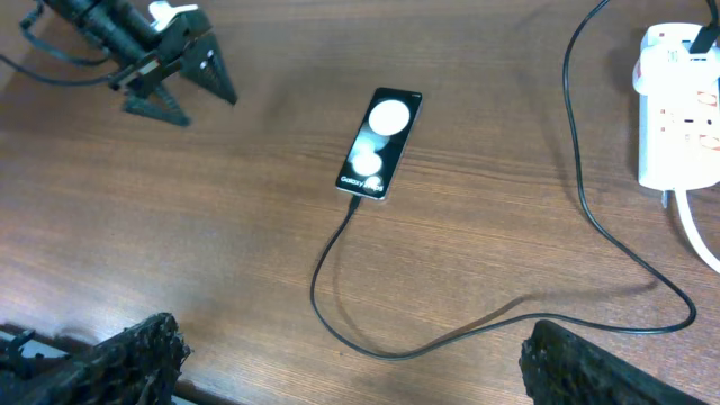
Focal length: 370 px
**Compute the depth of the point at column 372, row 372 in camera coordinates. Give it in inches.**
15.3in

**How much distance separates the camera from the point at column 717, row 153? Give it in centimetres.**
36.5cm

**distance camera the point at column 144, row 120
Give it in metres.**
0.642m

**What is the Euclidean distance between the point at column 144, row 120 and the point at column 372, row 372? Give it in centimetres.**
57.0cm

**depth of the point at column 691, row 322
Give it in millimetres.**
336mm

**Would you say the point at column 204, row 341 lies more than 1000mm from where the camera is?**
No

